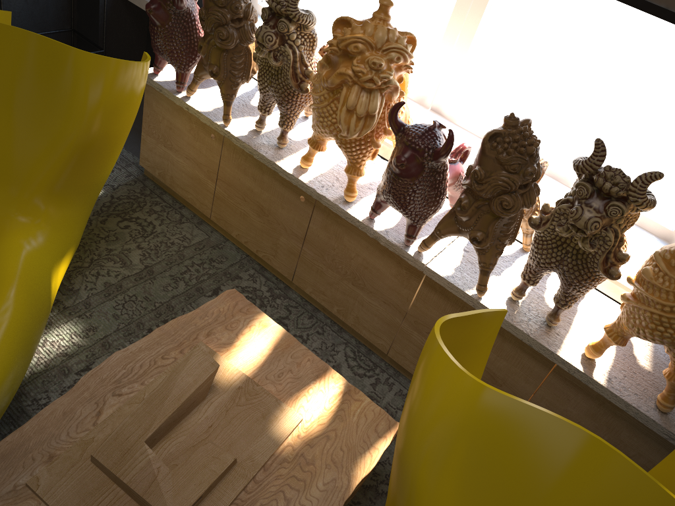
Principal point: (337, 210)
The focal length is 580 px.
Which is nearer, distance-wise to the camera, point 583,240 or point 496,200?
point 583,240

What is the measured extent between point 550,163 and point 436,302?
919mm

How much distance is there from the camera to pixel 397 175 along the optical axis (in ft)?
5.47

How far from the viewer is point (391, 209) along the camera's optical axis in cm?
196

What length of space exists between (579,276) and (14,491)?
4.61 feet

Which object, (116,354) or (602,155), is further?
(116,354)

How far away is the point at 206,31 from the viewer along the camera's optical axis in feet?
6.45

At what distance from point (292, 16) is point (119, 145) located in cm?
65

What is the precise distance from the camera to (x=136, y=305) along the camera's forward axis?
2.03 metres

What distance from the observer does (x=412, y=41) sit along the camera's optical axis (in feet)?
5.52

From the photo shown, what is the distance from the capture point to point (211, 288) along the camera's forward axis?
7.16ft

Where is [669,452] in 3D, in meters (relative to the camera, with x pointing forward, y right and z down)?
(1.56, 0.89, 0.65)

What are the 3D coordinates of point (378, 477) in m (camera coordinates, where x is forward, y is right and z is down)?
(1.76, 0.12, 0.80)

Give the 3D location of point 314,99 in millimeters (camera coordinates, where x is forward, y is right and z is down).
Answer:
(1785, -72, -342)

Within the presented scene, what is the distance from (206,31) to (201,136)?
43cm

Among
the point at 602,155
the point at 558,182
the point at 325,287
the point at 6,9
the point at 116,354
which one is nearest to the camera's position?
the point at 602,155

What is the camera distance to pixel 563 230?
1.46 meters

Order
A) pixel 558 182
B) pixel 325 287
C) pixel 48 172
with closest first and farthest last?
pixel 48 172, pixel 325 287, pixel 558 182

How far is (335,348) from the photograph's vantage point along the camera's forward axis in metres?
2.11

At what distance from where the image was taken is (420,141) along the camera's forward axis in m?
1.60

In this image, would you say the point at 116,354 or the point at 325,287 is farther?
the point at 325,287

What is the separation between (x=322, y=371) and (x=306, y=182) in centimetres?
64

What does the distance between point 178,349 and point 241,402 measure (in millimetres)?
234
